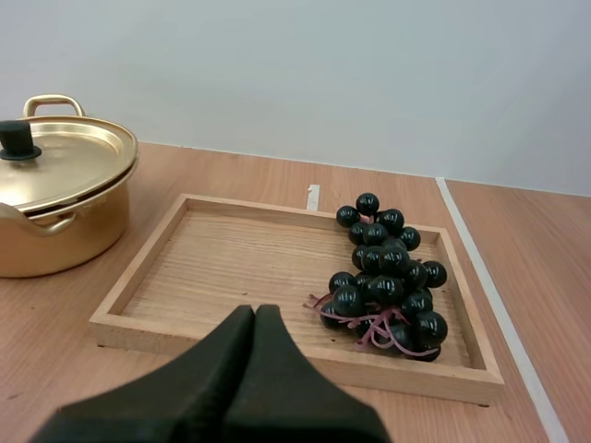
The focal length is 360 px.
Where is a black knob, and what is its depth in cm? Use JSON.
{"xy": [19, 148], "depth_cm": 27.4}
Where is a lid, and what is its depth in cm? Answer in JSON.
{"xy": [56, 157], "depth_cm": 28.6}
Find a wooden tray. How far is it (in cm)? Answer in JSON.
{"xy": [218, 254], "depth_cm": 31.0}
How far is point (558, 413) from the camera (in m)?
0.229
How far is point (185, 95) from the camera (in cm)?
44.9
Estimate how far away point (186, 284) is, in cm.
28.0
